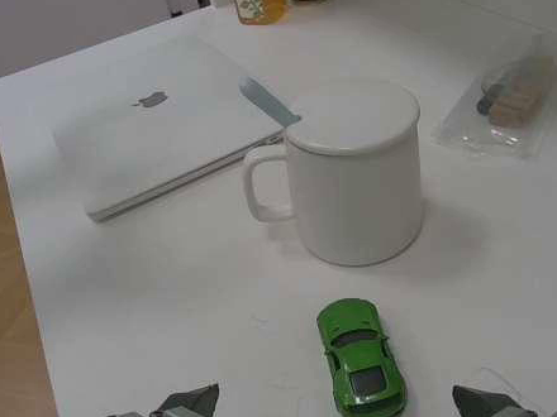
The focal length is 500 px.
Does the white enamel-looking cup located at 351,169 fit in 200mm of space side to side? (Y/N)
Y

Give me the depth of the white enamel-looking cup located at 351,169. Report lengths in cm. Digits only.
28.9

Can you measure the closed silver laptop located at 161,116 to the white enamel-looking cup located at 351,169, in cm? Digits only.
30.0

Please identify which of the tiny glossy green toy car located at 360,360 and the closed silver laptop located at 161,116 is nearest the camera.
tiny glossy green toy car

